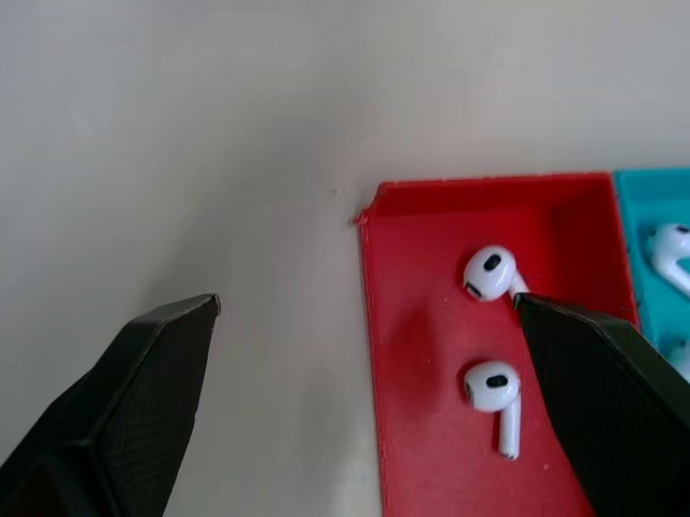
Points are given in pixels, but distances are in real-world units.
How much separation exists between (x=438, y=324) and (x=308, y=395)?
0.198ft

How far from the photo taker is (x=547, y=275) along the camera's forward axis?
18.5 centimetres

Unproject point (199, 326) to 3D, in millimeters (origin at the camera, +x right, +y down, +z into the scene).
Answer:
(-30, 15, 89)

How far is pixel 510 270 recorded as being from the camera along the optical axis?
0.169 meters

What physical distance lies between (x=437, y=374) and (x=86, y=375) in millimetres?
138

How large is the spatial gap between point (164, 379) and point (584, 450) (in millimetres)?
74

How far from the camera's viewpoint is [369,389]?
173mm

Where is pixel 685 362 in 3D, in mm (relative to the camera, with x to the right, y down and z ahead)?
(140, 42, 169)

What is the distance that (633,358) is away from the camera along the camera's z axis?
0.065 metres

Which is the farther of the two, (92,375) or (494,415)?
(494,415)

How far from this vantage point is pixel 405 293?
17.6cm

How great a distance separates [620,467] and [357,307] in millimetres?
120

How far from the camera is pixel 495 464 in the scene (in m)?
0.169

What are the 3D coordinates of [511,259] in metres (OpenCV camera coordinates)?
(0.069, 0.000, 0.170)

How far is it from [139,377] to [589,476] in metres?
0.077

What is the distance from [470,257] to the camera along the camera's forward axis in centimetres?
18.3

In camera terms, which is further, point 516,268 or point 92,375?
point 516,268

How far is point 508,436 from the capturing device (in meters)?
0.163

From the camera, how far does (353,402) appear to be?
17.2cm

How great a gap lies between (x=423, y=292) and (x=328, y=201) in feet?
0.184
